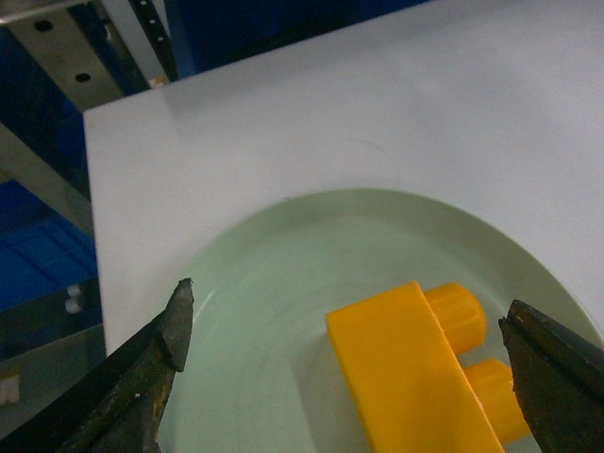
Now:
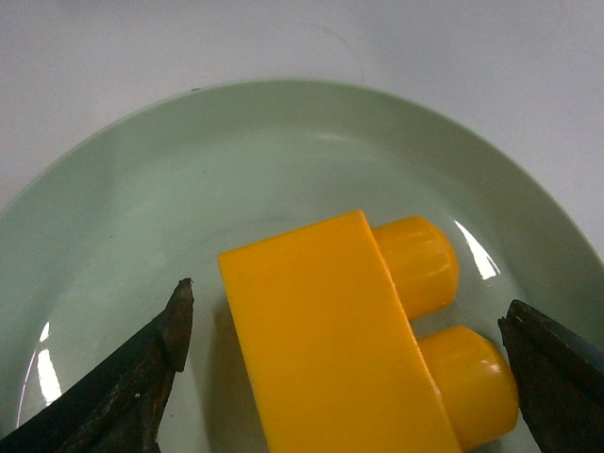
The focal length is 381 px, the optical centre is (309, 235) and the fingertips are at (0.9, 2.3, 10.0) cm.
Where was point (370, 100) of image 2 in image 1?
[409, 201]
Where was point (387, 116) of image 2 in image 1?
[422, 211]
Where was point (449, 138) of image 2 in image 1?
[468, 225]
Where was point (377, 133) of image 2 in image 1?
[417, 222]
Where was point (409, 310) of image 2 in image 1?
[454, 347]
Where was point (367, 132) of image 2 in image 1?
[409, 222]
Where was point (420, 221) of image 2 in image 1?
[455, 285]
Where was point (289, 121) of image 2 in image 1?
[352, 215]
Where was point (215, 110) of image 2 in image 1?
[300, 211]
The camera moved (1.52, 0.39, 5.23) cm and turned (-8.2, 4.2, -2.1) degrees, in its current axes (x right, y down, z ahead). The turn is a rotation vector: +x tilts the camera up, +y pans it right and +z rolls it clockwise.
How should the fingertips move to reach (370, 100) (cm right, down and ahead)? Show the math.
In image 1: (409, 201)
Lens distortion: small
Corrected for the turn = (409, 201) rotated by (8.2, -4.2, 2.1) degrees = (384, 149)
Shift in y = 149 - 100 = 49 px
Pixels from centre = 149 - 235 = -86 px
Depth = (focal length * move down - pixels from centre * move ahead) / shift = (381 * 0.39 - (-86) * 5.23) / 49 = (148.59 - (-449.78)) / 49 = 598.37 / 49 = 12.2 cm
Right of the camera = (x - centre x) * depth / focal length = (370 - 309) * 12.2 / 381 = 2.0 cm
Down from the camera = (y - centre y) * depth / focal length = (100 - 235) * 12.2 / 381 = -4.3 cm
Offset = (right, down, depth) - fingertips = (2.0, -4.3, 12.2) - (0.9, 2.3, 10.0) = (1.1, -6.6, 2.2) cm
If I closed now, would that point be between the fingertips? no
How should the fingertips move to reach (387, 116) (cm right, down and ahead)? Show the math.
In image 1: (422, 211)
Lens distortion: small
Corrected for the turn = (422, 211) rotated by (8.2, -4.2, 2.1) degrees = (396, 160)
Shift in y = 160 - 116 = 44 px
Pixels from centre = 160 - 235 = -75 px
Depth = (focal length * move down - pixels from centre * move ahead) / shift = (381 * 0.39 - (-75) * 5.23) / 44 = (148.59 - (-392.25)) / 44 = 540.84 / 44 = 12.3 cm
Right of the camera = (x - centre x) * depth / focal length = (387 - 309) * 12.3 / 381 = 2.5 cm
Down from the camera = (y - centre y) * depth / focal length = (116 - 235) * 12.3 / 381 = -3.8 cm
Offset = (right, down, depth) - fingertips = (2.5, -3.8, 12.3) - (0.9, 2.3, 10.0) = (1.6, -6.1, 2.3) cm
If I closed now, would that point be between the fingertips? no
